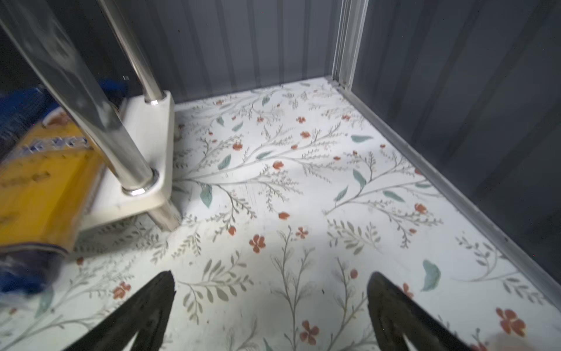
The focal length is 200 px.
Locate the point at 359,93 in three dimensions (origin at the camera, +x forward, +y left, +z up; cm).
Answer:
(44.3, -20.1, 16.4)

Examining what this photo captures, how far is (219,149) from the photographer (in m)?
0.298

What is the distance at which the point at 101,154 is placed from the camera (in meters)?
0.141

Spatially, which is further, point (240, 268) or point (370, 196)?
point (370, 196)

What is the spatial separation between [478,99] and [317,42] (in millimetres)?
308

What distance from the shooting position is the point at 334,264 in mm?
178

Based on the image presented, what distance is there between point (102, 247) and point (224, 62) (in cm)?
36.7

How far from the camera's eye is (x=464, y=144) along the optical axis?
247 millimetres

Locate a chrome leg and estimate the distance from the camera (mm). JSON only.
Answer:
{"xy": [94, 115], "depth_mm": 124}

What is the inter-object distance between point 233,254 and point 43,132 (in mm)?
217

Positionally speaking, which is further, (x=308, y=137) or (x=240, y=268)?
(x=308, y=137)

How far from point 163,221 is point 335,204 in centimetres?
18.3

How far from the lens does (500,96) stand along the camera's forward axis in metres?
0.205

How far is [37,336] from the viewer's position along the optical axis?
6.22 inches

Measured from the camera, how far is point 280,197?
231mm

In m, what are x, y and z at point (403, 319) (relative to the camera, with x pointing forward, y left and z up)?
(0.069, -0.047, -0.049)

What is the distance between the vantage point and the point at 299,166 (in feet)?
0.858

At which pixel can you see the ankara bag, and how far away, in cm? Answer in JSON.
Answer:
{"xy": [45, 182], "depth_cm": 14.8}
